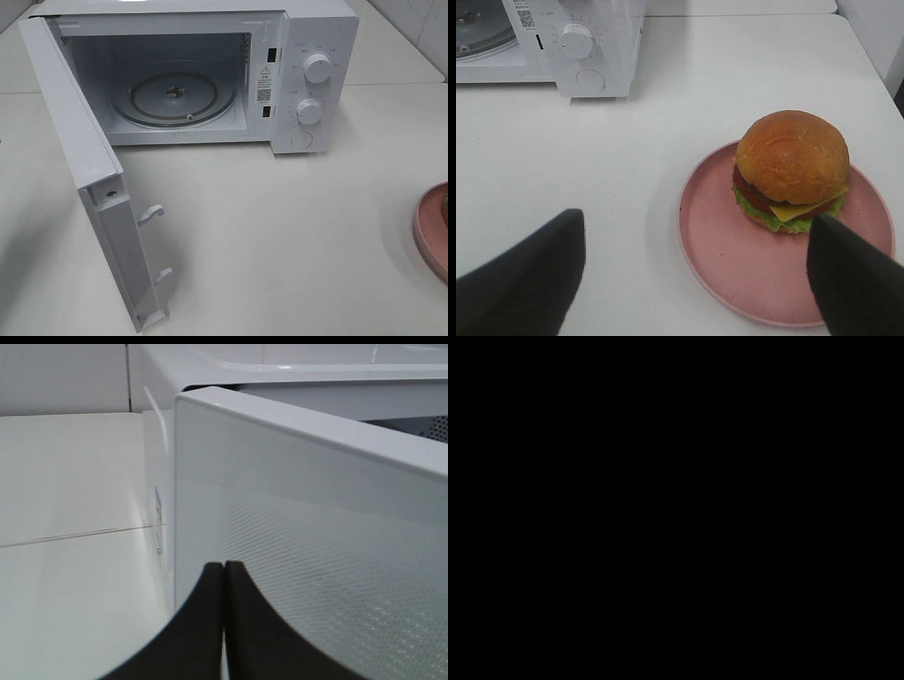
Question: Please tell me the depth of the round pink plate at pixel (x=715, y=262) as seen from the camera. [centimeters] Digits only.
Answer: 35.7

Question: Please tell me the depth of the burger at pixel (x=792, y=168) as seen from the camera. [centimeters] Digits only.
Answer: 33.4

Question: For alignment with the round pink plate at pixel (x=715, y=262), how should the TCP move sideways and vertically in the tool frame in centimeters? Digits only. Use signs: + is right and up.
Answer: (+1.8, -16.3)

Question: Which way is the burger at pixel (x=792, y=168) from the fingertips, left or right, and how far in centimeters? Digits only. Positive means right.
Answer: +8.4

